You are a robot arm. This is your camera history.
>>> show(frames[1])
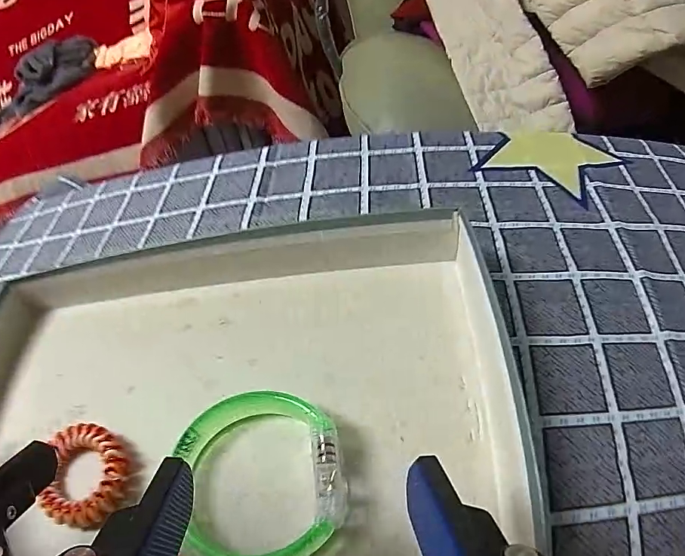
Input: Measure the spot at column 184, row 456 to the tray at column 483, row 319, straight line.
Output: Approximately 141mm
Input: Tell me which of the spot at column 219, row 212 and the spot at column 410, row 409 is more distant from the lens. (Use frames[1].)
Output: The spot at column 219, row 212
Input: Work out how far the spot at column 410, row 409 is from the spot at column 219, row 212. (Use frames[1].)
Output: Approximately 199mm
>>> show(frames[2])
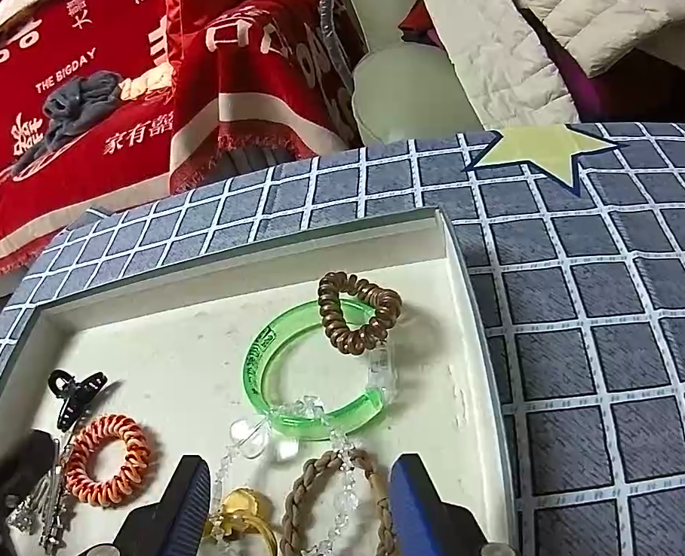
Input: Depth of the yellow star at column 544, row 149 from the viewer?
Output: Approximately 315mm
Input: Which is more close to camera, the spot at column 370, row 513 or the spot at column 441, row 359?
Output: The spot at column 370, row 513
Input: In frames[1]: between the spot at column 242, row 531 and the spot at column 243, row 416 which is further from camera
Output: The spot at column 243, row 416
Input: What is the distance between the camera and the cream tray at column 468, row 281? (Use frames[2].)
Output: Approximately 196mm
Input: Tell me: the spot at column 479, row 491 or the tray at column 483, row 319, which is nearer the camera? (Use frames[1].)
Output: The spot at column 479, row 491
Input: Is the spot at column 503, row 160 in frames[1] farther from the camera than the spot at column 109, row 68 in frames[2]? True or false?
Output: False
